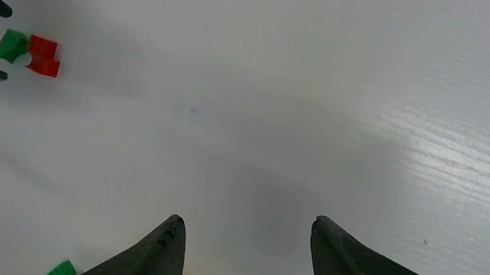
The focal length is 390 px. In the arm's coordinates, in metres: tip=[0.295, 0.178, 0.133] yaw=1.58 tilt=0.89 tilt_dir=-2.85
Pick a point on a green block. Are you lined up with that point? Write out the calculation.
Green block: pixel (12, 47)
Spot straight below the gripper: (314, 195)
Gap right in the image ~ -0.278 m
Gap up in the image ~ 0.136 m
Image right, in the arm's axes = (cos(yaw), sin(yaw)) = (cos(1.58), sin(1.58)) = (-0.009, 1.000)
Image up, in the arm's axes = (-sin(yaw), cos(yaw)) = (-1.000, -0.009)
Move = gap right * image right + gap up * image up = -0.278 * (-0.009, 1.000) + 0.136 * (-1.000, -0.009) = (-0.133, -0.279) m
Goal = tip + move = (0.295, 0.178) + (-0.133, -0.279) = (0.162, -0.101) m
Length of the move = sqrt((-0.133)**2 + (-0.279)**2) = 0.309 m
Lined up (within 0.02 m)? 0.309 >= 0.02, so no
